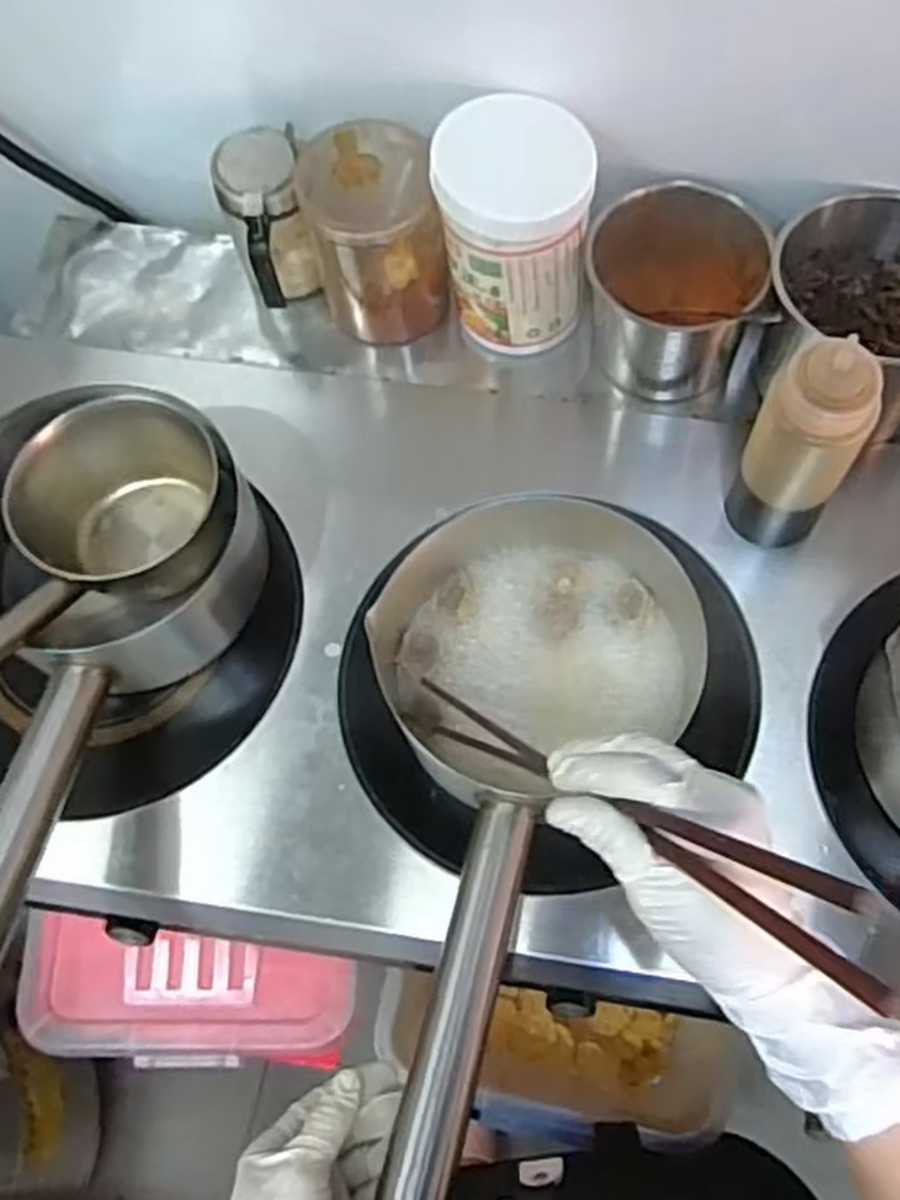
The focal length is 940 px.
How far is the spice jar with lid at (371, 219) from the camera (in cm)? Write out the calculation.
Opposite edges: (352, 120), (394, 346)
Real size ≈ 18.3 cm
Size in pixels = √((394 - 352)² + (346 - 120)²) = 230 px
Depth = focal length · real size / size in pixels = 940 · 18.3 / 230 = 74.8 cm
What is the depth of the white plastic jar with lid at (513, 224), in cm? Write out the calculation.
Opposite edges: (513, 93), (513, 357)
Real size ≈ 20.2 cm
Size in pixels = 357 - 93 = 264 px
Depth = focal length · real size / size in pixels = 940 · 20.2 / 264 = 71.9 cm
